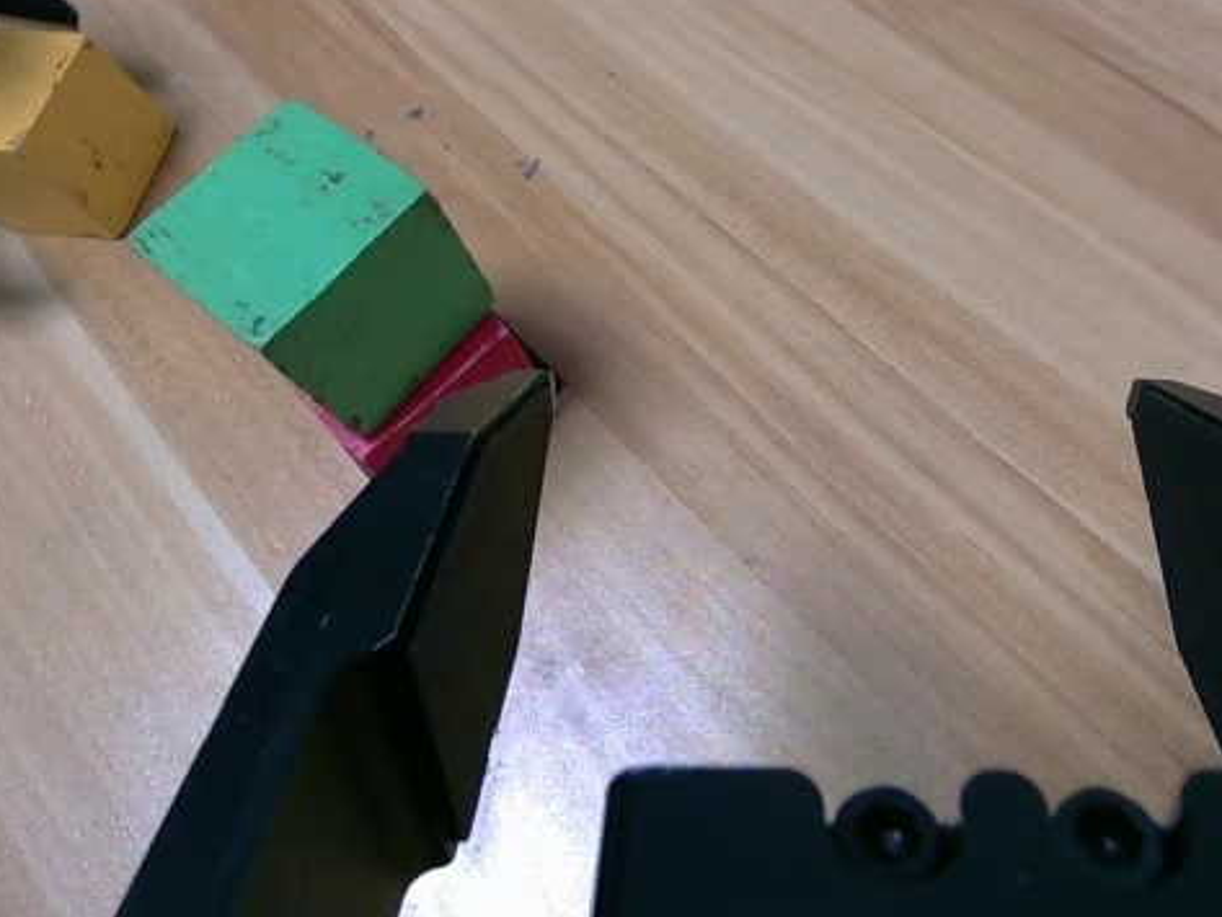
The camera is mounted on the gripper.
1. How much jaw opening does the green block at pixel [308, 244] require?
53 millimeters.
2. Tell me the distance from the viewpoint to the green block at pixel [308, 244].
173 millimeters.
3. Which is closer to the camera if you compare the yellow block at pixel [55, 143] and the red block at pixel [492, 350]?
The red block.
